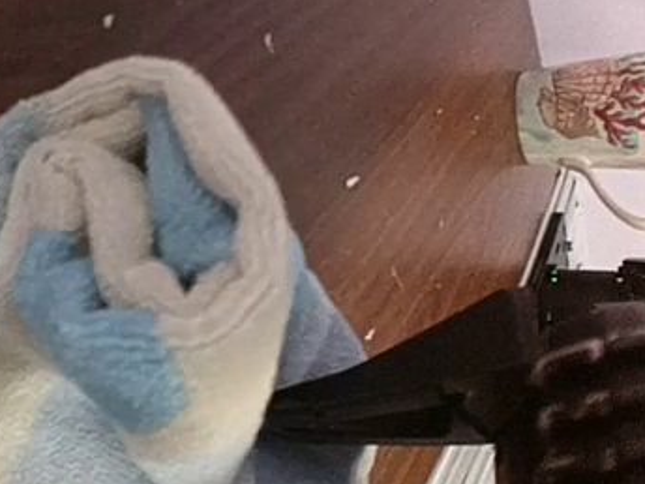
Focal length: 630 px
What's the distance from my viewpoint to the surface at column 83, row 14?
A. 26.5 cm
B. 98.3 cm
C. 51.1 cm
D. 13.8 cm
D. 13.8 cm

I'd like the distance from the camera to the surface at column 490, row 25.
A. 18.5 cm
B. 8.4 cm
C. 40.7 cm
C. 40.7 cm

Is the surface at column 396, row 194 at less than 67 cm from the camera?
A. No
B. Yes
B. Yes

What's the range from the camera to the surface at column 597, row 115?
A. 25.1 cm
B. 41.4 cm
B. 41.4 cm

